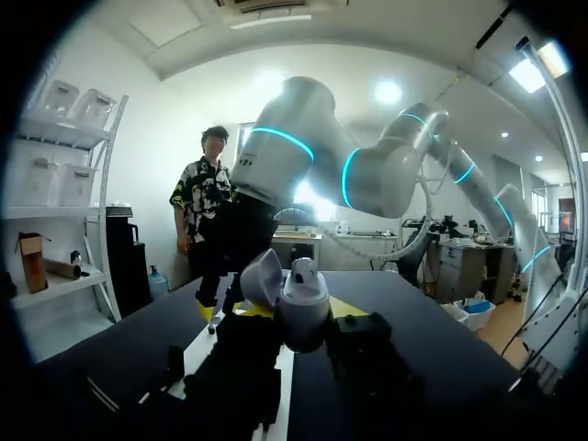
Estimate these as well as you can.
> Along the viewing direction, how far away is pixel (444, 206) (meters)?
2.211 meters
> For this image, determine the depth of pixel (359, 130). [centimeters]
259.2 centimeters
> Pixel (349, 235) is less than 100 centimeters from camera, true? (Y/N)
N
